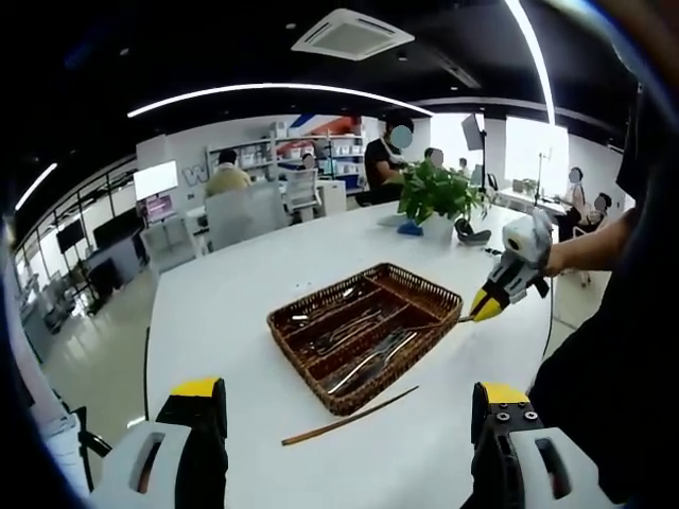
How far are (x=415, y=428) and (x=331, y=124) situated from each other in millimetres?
5817

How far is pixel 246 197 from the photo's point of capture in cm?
112.2

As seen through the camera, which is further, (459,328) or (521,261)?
(459,328)

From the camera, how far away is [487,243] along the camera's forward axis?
844mm

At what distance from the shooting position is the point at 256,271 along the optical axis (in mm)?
710

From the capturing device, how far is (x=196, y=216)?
2.316 metres

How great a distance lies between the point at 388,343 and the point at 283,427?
0.244 metres

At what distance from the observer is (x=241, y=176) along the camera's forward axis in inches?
68.67

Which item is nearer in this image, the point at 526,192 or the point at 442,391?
the point at 442,391

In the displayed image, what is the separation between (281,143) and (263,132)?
511 millimetres

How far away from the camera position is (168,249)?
1390 millimetres

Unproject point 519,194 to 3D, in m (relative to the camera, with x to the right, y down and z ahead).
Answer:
(2.646, -1.278, 2.645)

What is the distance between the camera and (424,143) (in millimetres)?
4781

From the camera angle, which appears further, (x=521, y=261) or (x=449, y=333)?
(x=449, y=333)

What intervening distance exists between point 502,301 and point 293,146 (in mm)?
5134

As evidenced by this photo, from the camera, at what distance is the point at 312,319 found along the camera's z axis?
473 millimetres

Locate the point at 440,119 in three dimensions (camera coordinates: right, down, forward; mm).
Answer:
(2163, -3811, 4174)

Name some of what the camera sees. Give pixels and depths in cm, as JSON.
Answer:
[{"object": "metal utensils", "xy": [369, 366], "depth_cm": 36.6}, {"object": "tabletop", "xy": [245, 277], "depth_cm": 68.2}]
